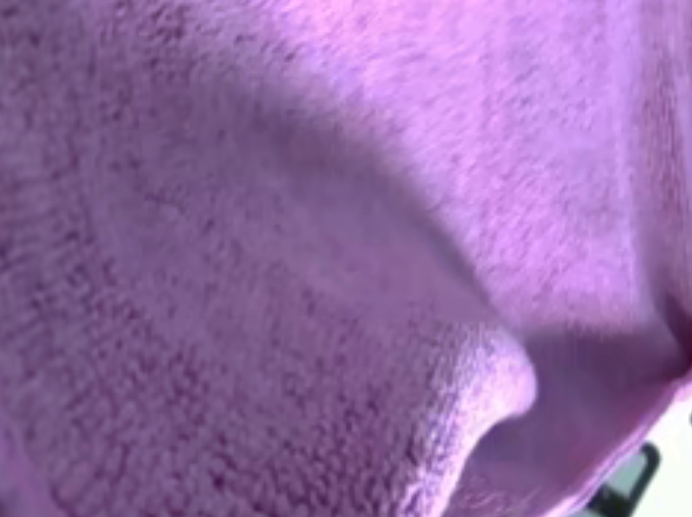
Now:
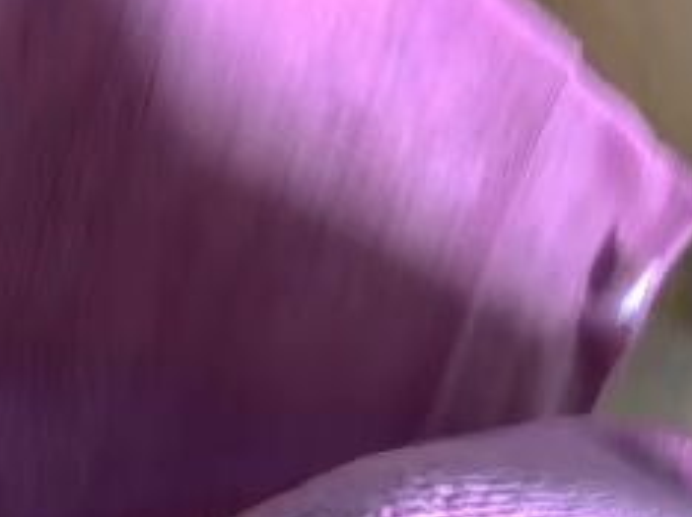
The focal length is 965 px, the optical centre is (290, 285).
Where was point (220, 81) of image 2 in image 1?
out of view
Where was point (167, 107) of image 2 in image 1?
out of view
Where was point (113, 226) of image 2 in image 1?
out of view
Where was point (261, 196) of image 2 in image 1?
out of view
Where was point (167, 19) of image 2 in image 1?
out of view
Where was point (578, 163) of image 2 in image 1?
out of view
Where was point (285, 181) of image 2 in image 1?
out of view
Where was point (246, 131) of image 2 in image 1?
out of view
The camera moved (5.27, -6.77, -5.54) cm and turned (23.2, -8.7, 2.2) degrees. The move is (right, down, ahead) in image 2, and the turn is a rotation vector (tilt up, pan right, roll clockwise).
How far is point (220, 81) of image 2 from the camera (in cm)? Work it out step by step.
Same point in image 1: out of view, so can't triangulate
Depth ≈ 16.0 cm
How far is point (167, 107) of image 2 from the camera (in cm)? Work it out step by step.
Same point in image 1: out of view, so can't triangulate
Depth ≈ 15.3 cm
